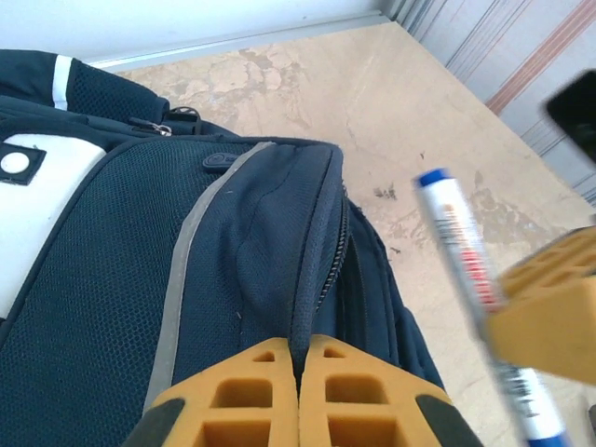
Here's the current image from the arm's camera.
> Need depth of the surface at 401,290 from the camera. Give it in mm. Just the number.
358
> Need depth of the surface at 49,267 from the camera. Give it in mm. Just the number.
177
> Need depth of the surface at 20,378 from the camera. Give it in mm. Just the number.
149
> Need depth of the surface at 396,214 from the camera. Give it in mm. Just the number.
409
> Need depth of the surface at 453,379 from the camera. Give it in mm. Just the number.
326
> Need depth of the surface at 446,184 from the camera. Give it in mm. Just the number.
138
